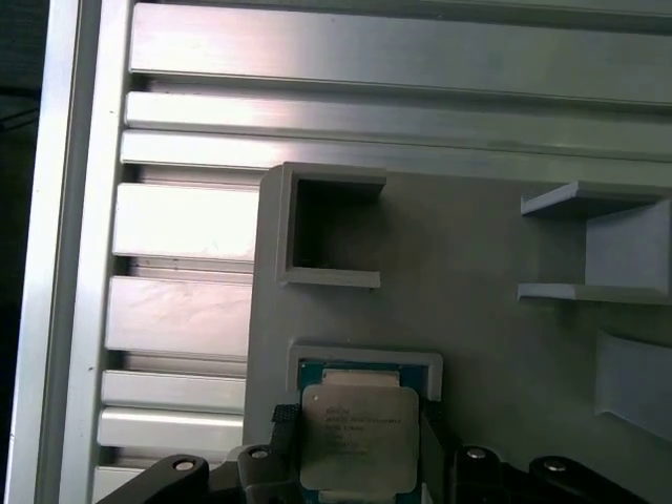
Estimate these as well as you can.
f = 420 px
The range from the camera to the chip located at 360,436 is 14.9 cm.
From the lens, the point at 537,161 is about 17.9 cm away.
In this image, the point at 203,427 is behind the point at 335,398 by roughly 2.3 cm.
